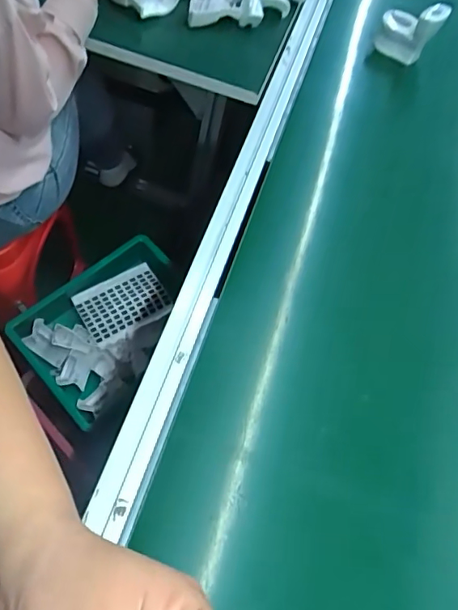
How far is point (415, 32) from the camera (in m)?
0.87
